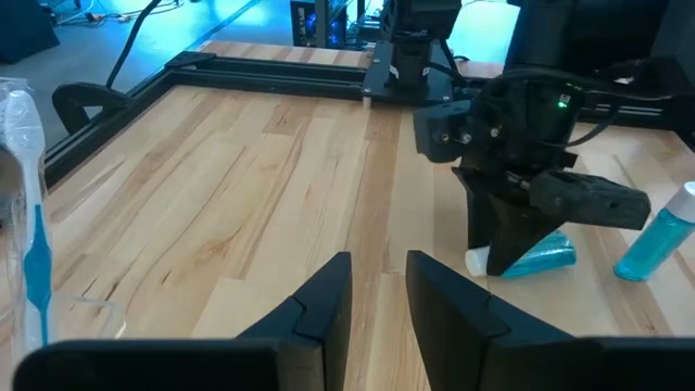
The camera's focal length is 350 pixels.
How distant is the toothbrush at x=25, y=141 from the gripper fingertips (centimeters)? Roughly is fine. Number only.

17

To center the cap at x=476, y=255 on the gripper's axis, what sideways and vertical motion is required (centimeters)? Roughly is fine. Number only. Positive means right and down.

(10, 9)

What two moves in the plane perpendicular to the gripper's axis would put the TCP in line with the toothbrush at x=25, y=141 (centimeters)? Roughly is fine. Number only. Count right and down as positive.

(-15, -3)

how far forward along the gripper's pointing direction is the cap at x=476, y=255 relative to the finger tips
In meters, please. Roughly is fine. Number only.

0.17

